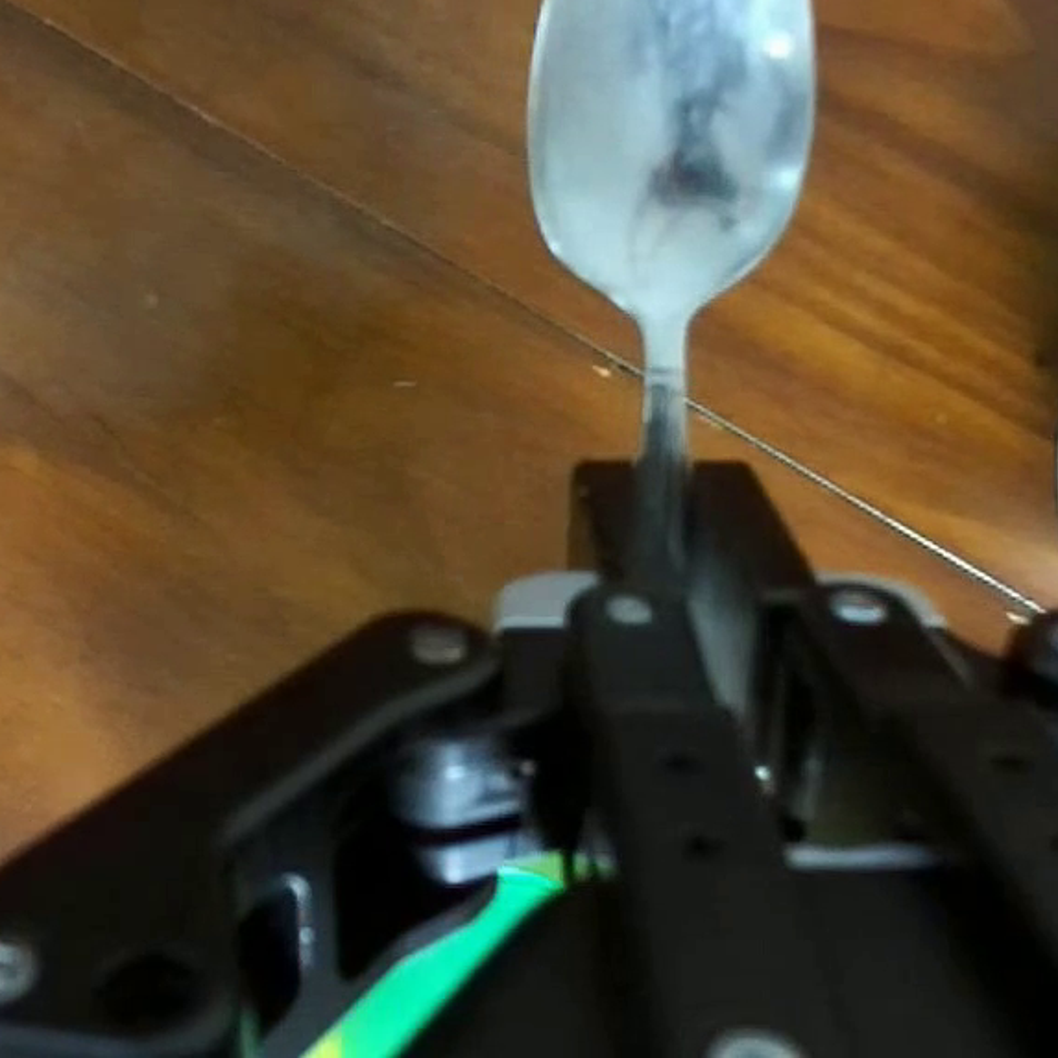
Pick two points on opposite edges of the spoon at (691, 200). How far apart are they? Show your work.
Physical size ≈ 3.1 cm
Opposite edges: (532, 187), (793, 209)
Size in the image = √((793 − 532)² + (209 − 187)²) = 262 px
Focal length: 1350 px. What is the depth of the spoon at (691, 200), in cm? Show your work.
Depth = focal length × physical size / size in the image = 1350 × 3.1 / 262 = 16.0 cm
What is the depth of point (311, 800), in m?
0.100
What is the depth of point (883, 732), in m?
0.105
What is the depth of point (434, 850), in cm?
12.2
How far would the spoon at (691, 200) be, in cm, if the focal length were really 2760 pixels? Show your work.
Depth = focal length × physical size / size in the image = 2760 × 3.1 / 262 = 32.7 cm
